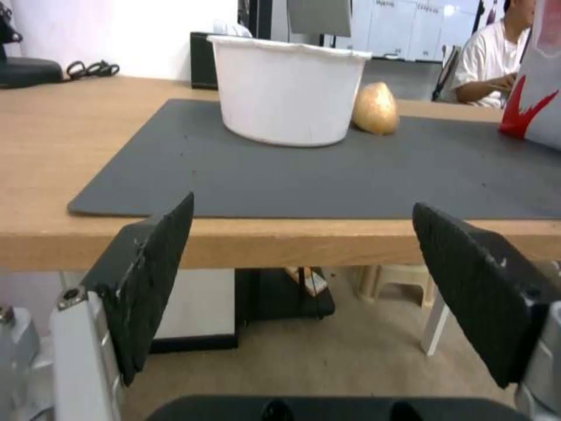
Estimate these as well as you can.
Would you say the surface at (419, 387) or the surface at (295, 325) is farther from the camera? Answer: surface at (295, 325)
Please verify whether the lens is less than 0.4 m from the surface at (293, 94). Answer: yep
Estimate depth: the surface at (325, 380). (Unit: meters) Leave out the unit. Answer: 1.048
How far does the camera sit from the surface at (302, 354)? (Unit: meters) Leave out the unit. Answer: 1.127
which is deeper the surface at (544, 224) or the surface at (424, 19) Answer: surface at (424, 19)
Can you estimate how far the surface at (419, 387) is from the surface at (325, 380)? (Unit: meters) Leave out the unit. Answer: 0.361
